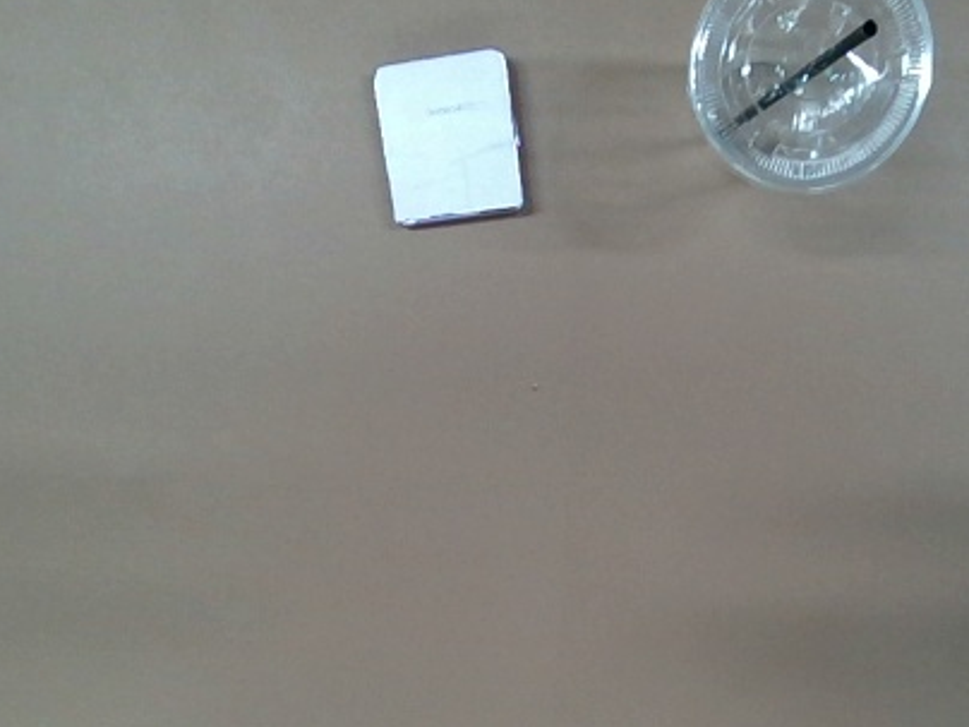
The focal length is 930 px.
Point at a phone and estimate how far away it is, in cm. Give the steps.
Pixel: (449, 140)
Opposite edges: (438, 56), (463, 219)
Apparent size = sqrt((463 - 438)**2 + (219 - 56)**2) = 165 px
Real size ~ 8.8 cm
Distance from the camera = focal length * real size / apparent size = 930 * 8.8 / 165 = 49.6 cm
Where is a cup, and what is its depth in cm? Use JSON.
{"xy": [814, 63], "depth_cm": 37.2}
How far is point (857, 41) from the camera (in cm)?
34.0
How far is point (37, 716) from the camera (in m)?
0.628
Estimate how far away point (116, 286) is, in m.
0.558
